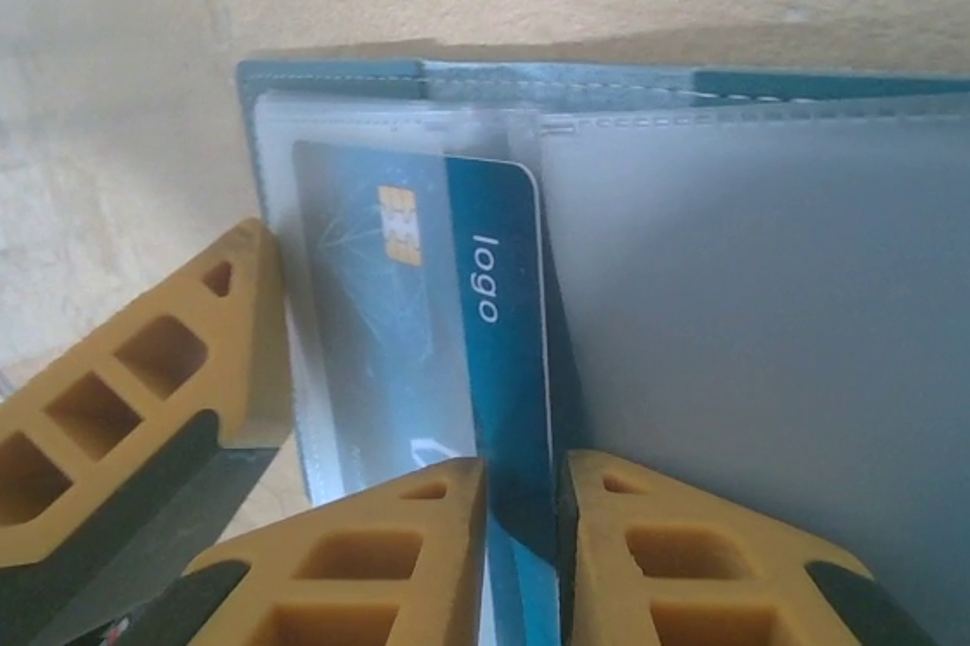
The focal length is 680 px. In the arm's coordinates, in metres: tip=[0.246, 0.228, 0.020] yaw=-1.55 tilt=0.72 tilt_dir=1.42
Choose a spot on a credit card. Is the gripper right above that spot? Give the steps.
Credit card: at (426, 329)
Going straight down, the gripper lands at: (541, 473)
Gap right in the picture ≈ -0.025 m
Gap up in the picture ≈ 0.014 m
Picture right, in the arm's axes = (cos(yaw), sin(yaw)) = (cos(-1.55), sin(-1.55)) = (0.021, -1.000)
Picture up, in the arm's axes = (-sin(yaw), cos(yaw)) = (1.000, 0.021)
Move = gap right × picture right + gap up × picture up = -0.025 × (0.021, -1.000) + 0.014 × (1.000, 0.021) = (0.013, 0.025) m
Target = tip + move = (0.246, 0.228) + (0.013, 0.025) = (0.259, 0.253) m
Length of the move = √(0.013² + 0.025²) = 0.028 m
Lined up (within 0.02 m)? 0.028 ≥ 0.02, so no
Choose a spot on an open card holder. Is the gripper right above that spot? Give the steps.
Open card holder: at (804, 345)
Going straight down, the gripper lands at: (541, 473)
Gap right in the picture ≈ 0.031 m
Gap up in the picture ≈ 0.028 m
Picture right, in the arm's axes = (cos(yaw), sin(yaw)) = (cos(-1.55), sin(-1.55)) = (0.021, -1.000)
Picture up, in the arm's axes = (-sin(yaw), cos(yaw)) = (1.000, 0.021)
Move = gap right × picture right + gap up × picture up = 0.031 × (0.021, -1.000) + 0.028 × (1.000, 0.021) = (0.029, -0.030) m
Target = tip + move = (0.246, 0.228) + (0.029, -0.030) = (0.275, 0.198) m
Length of the move = √(0.029² + (-0.030)²) = 0.042 m
Lined up (within 0.02 m)? 0.042 ≥ 0.02, so no
